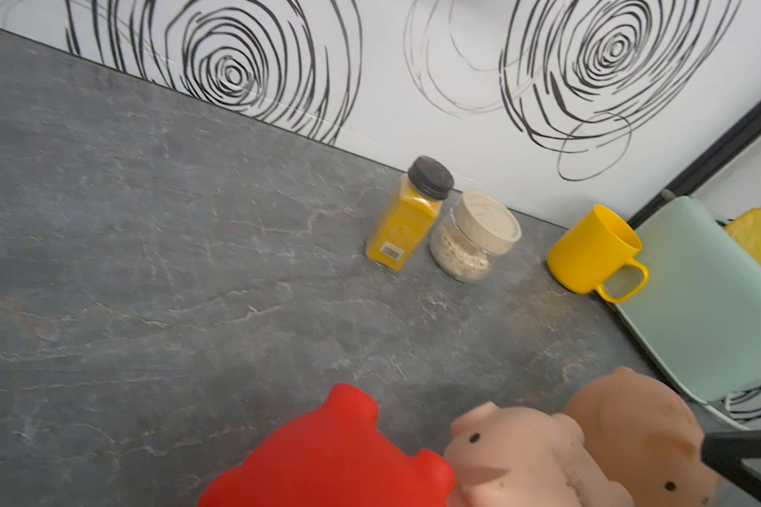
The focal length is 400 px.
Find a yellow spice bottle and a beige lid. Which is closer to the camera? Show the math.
Yellow spice bottle: at (408, 217), depth: about 37.7 cm
Beige lid: at (484, 220), depth: about 42.4 cm
Comparison: 37.7 < 42.4
Closer to the camera: yellow spice bottle
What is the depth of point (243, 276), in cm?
33.4
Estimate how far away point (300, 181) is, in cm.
44.7
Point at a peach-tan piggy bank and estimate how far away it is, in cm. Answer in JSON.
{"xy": [528, 474], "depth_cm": 22.6}
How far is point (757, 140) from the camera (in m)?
0.658
